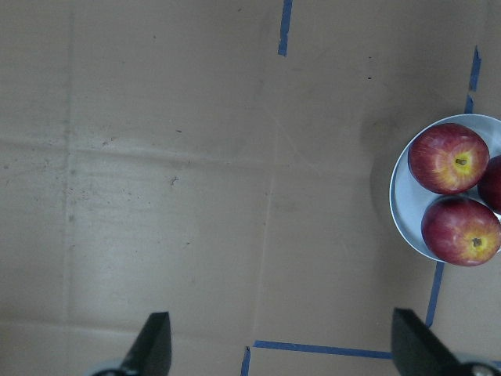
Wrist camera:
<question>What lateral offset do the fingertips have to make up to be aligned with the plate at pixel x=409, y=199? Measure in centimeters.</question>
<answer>right by 18.6</answer>
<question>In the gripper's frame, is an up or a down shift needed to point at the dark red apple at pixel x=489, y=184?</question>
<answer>up</answer>
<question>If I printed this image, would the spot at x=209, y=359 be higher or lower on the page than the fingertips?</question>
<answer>Lower</answer>
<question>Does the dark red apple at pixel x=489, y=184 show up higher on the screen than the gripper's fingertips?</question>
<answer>Yes</answer>
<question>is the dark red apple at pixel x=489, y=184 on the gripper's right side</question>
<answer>Yes</answer>
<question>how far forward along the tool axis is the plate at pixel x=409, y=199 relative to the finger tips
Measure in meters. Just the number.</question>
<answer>0.299</answer>
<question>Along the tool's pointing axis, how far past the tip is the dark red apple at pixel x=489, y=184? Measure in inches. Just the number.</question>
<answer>10.4</answer>
